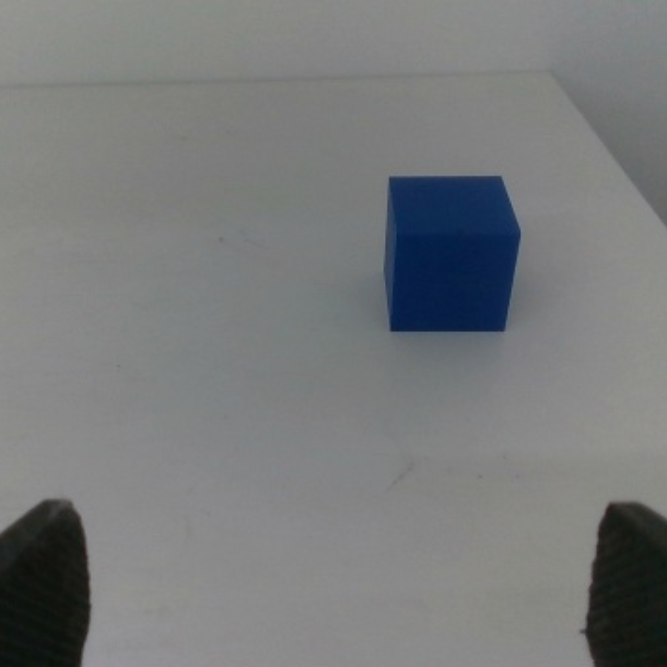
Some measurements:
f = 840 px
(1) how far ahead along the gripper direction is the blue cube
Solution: 9.3 inches
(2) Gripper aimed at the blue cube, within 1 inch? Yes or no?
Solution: no
